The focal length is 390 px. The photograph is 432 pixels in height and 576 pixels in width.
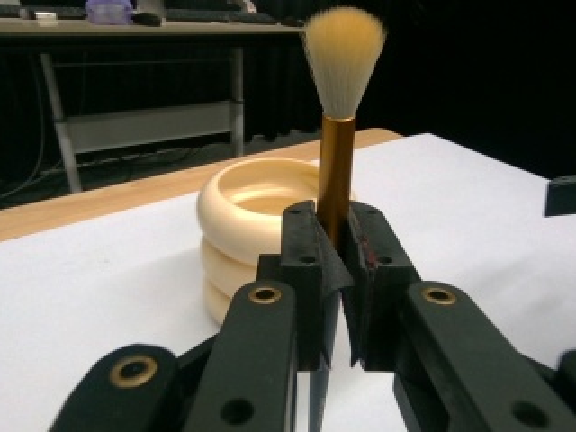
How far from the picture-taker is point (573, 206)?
24.4 centimetres

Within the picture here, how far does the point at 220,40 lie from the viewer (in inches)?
44.34

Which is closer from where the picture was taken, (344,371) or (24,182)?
(344,371)

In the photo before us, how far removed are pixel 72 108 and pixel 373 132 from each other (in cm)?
129.8

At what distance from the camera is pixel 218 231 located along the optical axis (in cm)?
22.2

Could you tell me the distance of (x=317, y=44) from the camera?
85mm

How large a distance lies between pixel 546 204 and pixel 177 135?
1704mm

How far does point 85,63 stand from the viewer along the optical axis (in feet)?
4.779

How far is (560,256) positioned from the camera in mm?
373

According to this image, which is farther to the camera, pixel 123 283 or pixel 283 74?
pixel 283 74

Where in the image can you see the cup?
[245,206]

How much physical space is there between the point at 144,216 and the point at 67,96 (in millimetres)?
1369

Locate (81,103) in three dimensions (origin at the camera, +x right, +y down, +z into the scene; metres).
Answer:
(-0.801, -0.437, 1.516)

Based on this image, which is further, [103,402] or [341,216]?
[341,216]

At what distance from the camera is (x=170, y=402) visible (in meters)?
0.054

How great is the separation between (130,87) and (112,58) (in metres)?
0.124

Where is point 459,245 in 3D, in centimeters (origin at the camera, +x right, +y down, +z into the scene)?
(16.7, 2.9, 37.7)

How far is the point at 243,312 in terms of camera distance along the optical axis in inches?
2.63
